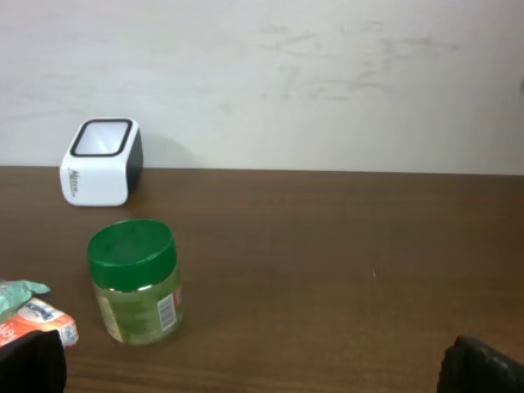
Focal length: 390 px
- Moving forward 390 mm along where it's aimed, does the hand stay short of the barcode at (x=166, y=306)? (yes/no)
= no
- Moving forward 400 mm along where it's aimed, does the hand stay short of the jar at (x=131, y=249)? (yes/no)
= no
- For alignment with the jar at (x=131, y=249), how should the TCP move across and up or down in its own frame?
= left: 87 mm, down: 73 mm
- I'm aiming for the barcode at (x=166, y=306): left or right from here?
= left
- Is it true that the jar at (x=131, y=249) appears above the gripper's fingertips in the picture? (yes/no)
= yes
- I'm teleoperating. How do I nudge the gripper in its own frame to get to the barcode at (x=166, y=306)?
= left: 64 mm, down: 121 mm, forward: 174 mm
